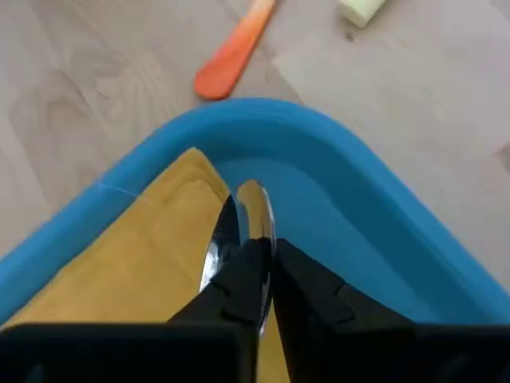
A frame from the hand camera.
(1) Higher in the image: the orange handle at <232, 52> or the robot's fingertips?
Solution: the orange handle at <232, 52>
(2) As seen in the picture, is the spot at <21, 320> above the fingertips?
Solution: no
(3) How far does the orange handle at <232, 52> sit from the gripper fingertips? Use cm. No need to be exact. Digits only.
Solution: 12
